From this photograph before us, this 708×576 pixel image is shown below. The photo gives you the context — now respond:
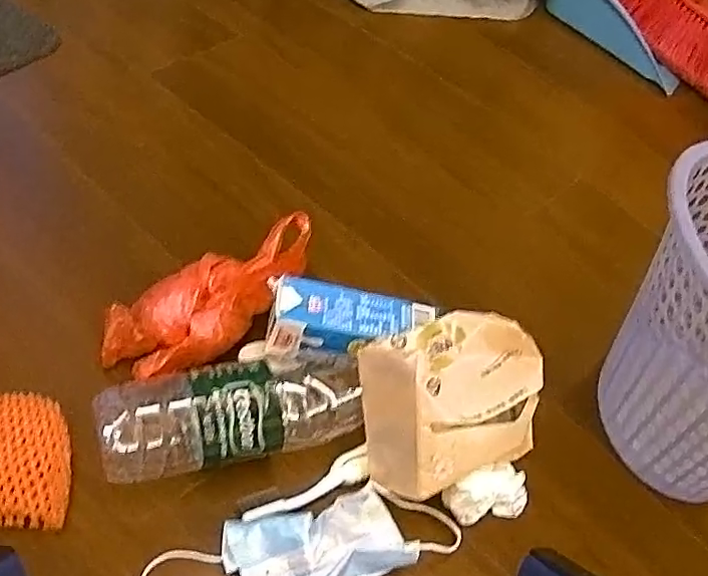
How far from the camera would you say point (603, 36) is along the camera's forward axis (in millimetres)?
1035

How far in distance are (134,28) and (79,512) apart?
588 millimetres

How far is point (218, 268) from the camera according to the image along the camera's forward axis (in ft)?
1.767

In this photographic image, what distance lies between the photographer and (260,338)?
1.867 ft

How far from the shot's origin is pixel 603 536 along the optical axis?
548 millimetres

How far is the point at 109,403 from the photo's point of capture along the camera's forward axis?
17.66 inches

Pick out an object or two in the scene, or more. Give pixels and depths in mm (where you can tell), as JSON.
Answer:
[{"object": "clear plastic bottle", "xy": [229, 421]}, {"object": "red plastic bag", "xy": [192, 318], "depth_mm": 513}, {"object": "face mask", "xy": [313, 553], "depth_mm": 446}, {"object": "crumpled tissue", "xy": [487, 493], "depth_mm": 501}, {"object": "red broom", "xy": [693, 5], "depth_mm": 982}, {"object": "orange foam net", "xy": [3, 463]}]

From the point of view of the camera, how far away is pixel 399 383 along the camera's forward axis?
0.480 metres

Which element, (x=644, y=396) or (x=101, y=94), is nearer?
(x=644, y=396)

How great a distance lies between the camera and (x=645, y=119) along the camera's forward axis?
3.190ft

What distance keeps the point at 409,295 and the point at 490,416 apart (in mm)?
181

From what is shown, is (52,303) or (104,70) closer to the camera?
(52,303)

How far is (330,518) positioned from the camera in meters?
0.465

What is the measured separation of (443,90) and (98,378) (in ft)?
1.786

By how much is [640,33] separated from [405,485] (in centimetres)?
81.0

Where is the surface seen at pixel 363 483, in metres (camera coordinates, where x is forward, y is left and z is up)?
(0.522, -0.008, -0.137)

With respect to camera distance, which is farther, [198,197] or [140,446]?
[198,197]

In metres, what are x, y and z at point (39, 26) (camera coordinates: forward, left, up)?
(0.798, 0.359, 0.318)
